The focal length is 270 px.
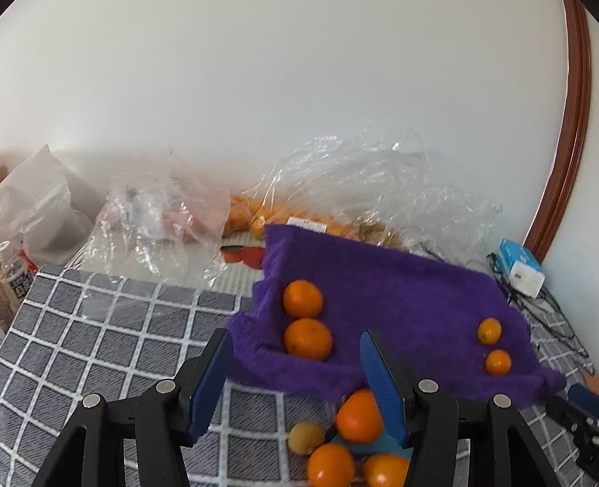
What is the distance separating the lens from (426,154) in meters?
0.439

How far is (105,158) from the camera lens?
1.316 ft

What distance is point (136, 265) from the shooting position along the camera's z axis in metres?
0.254

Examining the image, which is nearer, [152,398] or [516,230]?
[152,398]

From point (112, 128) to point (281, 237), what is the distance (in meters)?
0.391

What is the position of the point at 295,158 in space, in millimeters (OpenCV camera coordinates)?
(-6, -129, 392)

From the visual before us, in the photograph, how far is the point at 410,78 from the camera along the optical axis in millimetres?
376

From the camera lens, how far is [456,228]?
0.430m

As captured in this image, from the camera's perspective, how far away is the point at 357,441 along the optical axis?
14.5 centimetres

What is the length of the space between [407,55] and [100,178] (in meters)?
0.617

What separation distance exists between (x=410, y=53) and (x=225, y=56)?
0.310 meters

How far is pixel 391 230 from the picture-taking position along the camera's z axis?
0.401 m

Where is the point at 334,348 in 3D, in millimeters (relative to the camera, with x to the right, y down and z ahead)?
(33, 96, 233)

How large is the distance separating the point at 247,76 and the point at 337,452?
481 mm

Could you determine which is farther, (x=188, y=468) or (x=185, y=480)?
(x=188, y=468)

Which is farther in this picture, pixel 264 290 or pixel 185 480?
pixel 264 290

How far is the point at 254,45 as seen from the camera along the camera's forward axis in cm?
34.2

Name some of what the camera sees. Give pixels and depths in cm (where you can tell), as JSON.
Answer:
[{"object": "bottle", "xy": [14, 277]}, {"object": "towel", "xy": [406, 311], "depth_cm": 29.7}]
